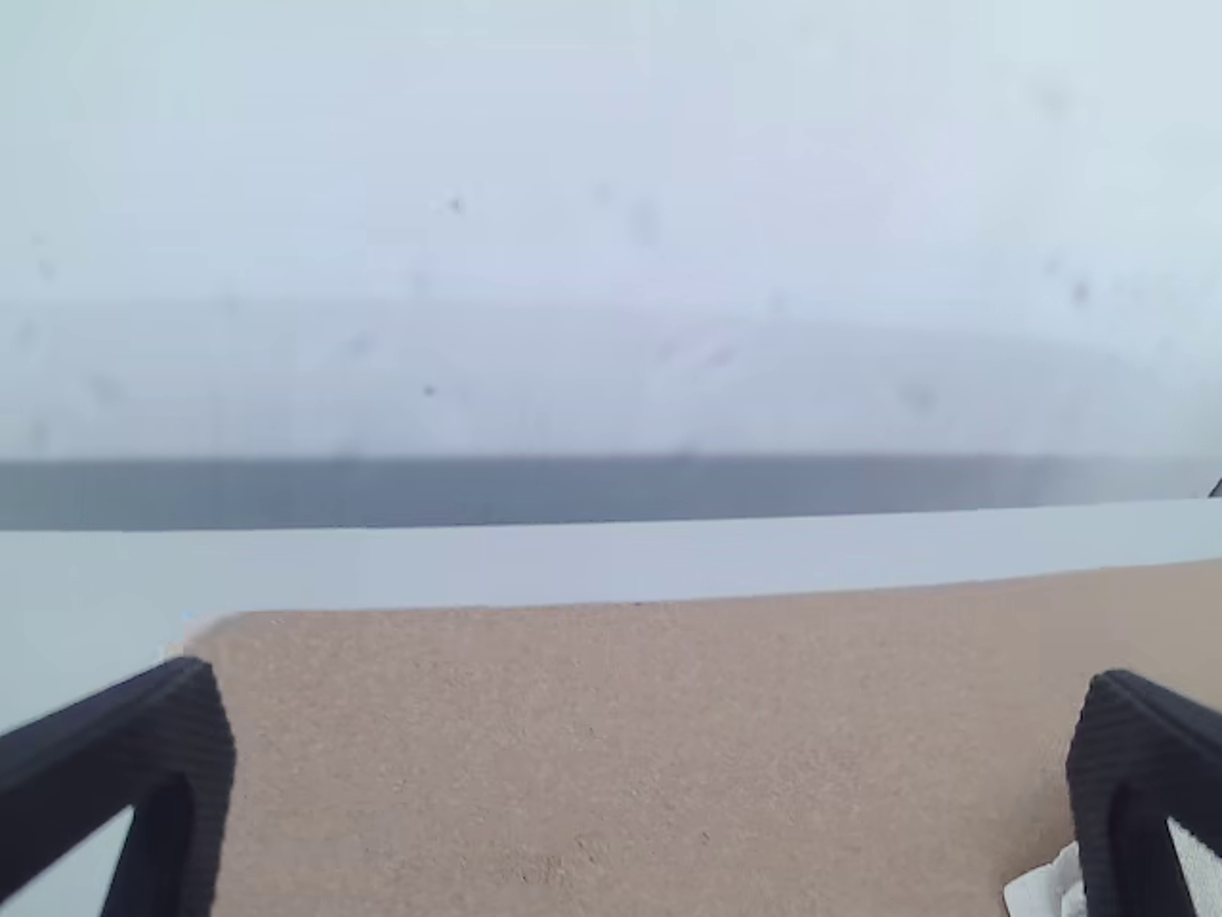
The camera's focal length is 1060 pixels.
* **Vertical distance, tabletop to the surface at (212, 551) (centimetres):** 0
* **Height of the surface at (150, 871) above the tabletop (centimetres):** 22
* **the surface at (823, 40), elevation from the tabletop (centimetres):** 18
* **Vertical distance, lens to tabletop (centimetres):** 31
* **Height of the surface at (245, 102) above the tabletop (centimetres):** 10
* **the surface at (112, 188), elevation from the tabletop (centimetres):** 4
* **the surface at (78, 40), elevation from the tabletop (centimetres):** 14
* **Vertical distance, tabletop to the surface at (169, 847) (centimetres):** 23
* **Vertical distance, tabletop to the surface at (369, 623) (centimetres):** 0
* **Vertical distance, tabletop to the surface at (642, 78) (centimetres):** 13
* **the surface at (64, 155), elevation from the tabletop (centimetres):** 7
